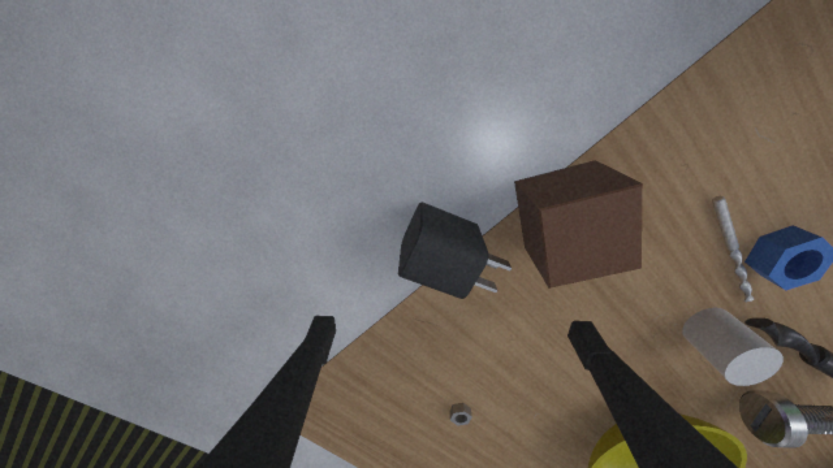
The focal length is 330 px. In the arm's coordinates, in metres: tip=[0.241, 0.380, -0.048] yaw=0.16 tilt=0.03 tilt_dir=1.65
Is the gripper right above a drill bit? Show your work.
Drill bit: pixel (732, 243)
Where the gripper would land: (446, 281)
Error right in the image ~ 0.138 m
Error up in the image ~ 0.027 m
Image right, in the arm's axes = (cos(yaw), sin(yaw)) = (cos(0.16), sin(0.16)) = (0.987, 0.159)
Image up, in the arm's axes = (-sin(yaw), cos(yaw)) = (-0.159, 0.987)
Move = error right * image right + error up * image up = 0.138 * (0.987, 0.159) + 0.027 * (-0.159, 0.987) = (0.132, 0.049) m
Goal = tip + move = (0.241, 0.380) + (0.132, 0.049) = (0.373, 0.429) m
Distance to move = sqrt(0.132**2 + 0.049**2) = 0.141 m
Lined up (within 0.02 m)? 0.141 >= 0.02, so no
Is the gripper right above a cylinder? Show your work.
Cylinder: pixel (732, 347)
Where the gripper would land: (446, 281)
Error right in the image ~ 0.141 m
Error up in the image ~ -0.020 m
Image right, in the arm's axes = (cos(yaw), sin(yaw)) = (cos(0.16), sin(0.16)) = (0.987, 0.159)
Image up, in the arm's axes = (-sin(yaw), cos(yaw)) = (-0.159, 0.987)
Move = error right * image right + error up * image up = 0.141 * (0.987, 0.159) + (-0.020) * (-0.159, 0.987) = (0.142, 0.003) m
Goal = tip + move = (0.241, 0.380) + (0.142, 0.003) = (0.383, 0.383) m
Distance to move = sqrt(0.142**2 + 0.003**2) = 0.142 m
Lined up (within 0.02 m)? 0.142 >= 0.02, so no
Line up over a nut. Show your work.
Nut: pixel (460, 414)
Where the gripper would land: (446, 281)
Error right in the image ~ 0.013 m
Error up in the image ~ -0.098 m
Image right, in the arm's axes = (cos(yaw), sin(yaw)) = (cos(0.16), sin(0.16)) = (0.987, 0.159)
Image up, in the arm's axes = (-sin(yaw), cos(yaw)) = (-0.159, 0.987)
Move = error right * image right + error up * image up = 0.013 * (0.987, 0.159) + (-0.098) * (-0.159, 0.987) = (0.028, -0.095) m
Goal = tip + move = (0.241, 0.380) + (0.028, -0.095) = (0.269, 0.285) m
Distance to move = sqrt(0.028**2 + (-0.095)**2) = 0.099 m
Lined up before the move (within 0.02 m)? 0.099 >= 0.02, so no
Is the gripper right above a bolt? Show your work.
Bolt: pixel (782, 419)
Where the gripper would land: (446, 281)
Error right in the image ~ 0.195 m
Error up in the image ~ -0.075 m
Image right, in the arm's axes = (cos(yaw), sin(yaw)) = (cos(0.16), sin(0.16)) = (0.987, 0.159)
Image up, in the arm's axes = (-sin(yaw), cos(yaw)) = (-0.159, 0.987)
Move = error right * image right + error up * image up = 0.195 * (0.987, 0.159) + (-0.075) * (-0.159, 0.987) = (0.204, -0.043) m
Goal = tip + move = (0.241, 0.380) + (0.204, -0.043) = (0.445, 0.337) m
Distance to move = sqrt(0.204**2 + (-0.043)**2) = 0.208 m
Lined up (within 0.02 m)? 0.208 >= 0.02, so no
